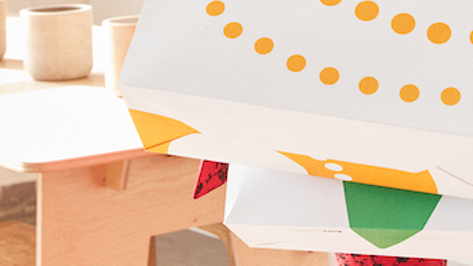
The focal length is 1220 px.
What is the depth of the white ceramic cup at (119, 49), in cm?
194.2
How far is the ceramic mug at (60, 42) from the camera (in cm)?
216.8
